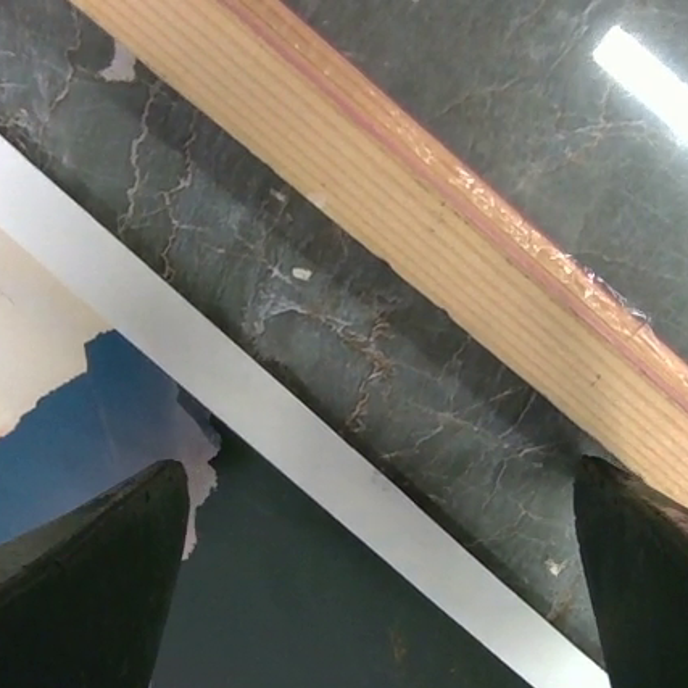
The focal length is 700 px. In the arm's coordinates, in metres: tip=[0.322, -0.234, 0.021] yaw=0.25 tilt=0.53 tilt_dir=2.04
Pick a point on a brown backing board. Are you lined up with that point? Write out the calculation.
Brown backing board: at (231, 49)
Going straight down, the gripper lands at: (380, 465)
Gap right in the picture ≈ -0.026 m
Gap up in the picture ≈ 0.084 m
Picture right, in the arm's axes = (cos(yaw), sin(yaw)) = (cos(0.25), sin(0.25)) = (0.969, 0.247)
Picture up, in the arm's axes = (-sin(yaw), cos(yaw)) = (-0.247, 0.969)
Move = gap right · picture right + gap up · picture up = -0.026 · (0.969, 0.247) + 0.084 · (-0.247, 0.969) = (-0.046, 0.075) m
Goal = tip + move = (0.322, -0.234) + (-0.046, 0.075) = (0.276, -0.159) m
Length of the move = √((-0.046)² + 0.075²) = 0.088 m
Lined up (within 0.02 m)? 0.088 ≥ 0.02, so no
